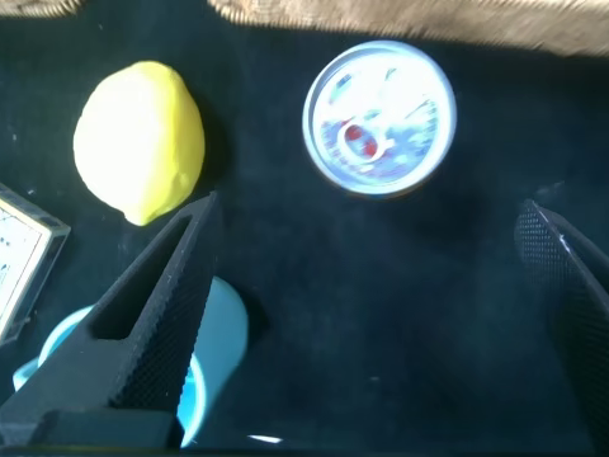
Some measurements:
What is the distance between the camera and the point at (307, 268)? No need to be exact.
0.26 meters from the camera.
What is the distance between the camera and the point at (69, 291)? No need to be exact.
0.29 meters from the camera.
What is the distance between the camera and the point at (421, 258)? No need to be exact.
0.25 meters from the camera.
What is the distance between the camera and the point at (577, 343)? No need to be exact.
0.09 meters from the camera.
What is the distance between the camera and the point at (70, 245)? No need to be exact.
0.29 meters from the camera.
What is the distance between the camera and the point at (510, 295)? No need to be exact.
0.24 meters from the camera.
